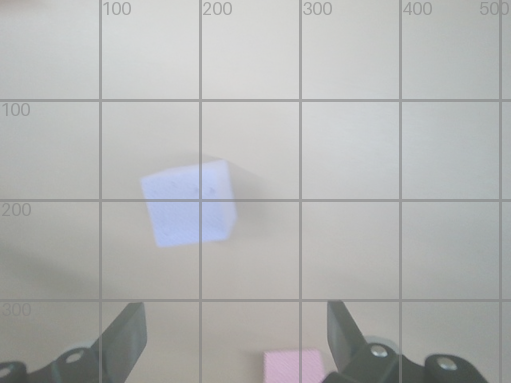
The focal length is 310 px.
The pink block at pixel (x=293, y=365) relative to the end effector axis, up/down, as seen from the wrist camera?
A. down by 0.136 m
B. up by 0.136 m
A. down by 0.136 m

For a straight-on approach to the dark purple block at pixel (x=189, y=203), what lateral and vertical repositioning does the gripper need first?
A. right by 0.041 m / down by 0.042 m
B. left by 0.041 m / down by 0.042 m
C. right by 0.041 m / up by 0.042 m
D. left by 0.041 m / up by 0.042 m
D. left by 0.041 m / up by 0.042 m

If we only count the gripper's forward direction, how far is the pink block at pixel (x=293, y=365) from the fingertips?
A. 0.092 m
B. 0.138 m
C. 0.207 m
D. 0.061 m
B. 0.138 m

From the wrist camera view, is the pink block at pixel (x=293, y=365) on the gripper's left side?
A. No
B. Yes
A. No

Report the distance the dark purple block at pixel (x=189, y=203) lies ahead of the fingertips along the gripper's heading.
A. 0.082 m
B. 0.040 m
A. 0.082 m

